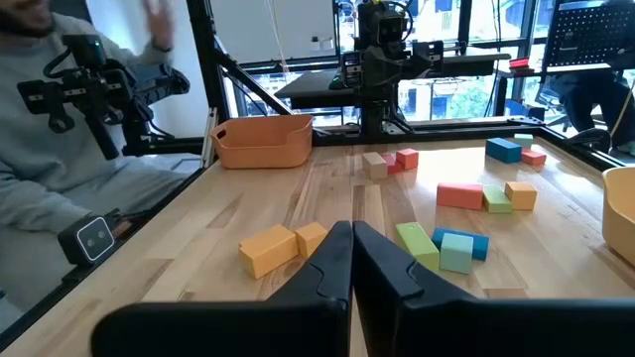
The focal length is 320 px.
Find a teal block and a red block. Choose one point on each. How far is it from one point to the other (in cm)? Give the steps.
Teal block: pixel (457, 246), depth ≈ 33.2 cm
Red block: pixel (457, 194), depth ≈ 45.3 cm
Offset across the image ≈ 6.9 cm
Depth offset = 45.3 − 33.2 = 12.1 cm
Total distance = √(offset across the image² + depth offset²) = √(6.9² + 12.1²) = 13.9 cm
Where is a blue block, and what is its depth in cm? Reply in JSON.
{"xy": [503, 150], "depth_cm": 58.6}
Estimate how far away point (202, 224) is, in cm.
47.0
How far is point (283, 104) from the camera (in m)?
0.745
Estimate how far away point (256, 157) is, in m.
0.638
